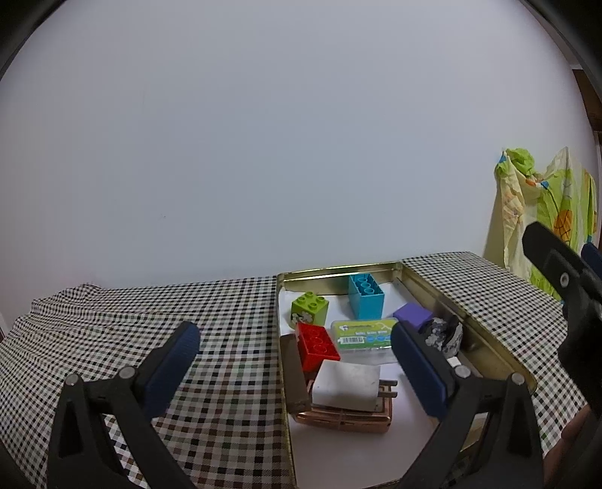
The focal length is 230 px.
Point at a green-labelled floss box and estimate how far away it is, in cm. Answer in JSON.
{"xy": [363, 335], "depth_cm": 24.5}
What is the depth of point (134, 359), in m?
0.21
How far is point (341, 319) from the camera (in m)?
0.29
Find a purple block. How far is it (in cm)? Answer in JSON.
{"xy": [412, 314], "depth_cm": 27.0}
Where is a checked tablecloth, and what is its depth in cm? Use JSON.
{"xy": [188, 309], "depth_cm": 32.7}
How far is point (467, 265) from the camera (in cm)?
40.9
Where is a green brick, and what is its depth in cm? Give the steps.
Pixel: (309, 309)
Opposite edges: (290, 309), (326, 312)
Span in the image = sqrt((326 - 290)^2 + (312 - 309)^2) = 36 px
Physical span ≈ 4.7 cm
Distance from the camera = focal length * physical span / span in the image = 230 * 4.7 / 36 = 30.0 cm
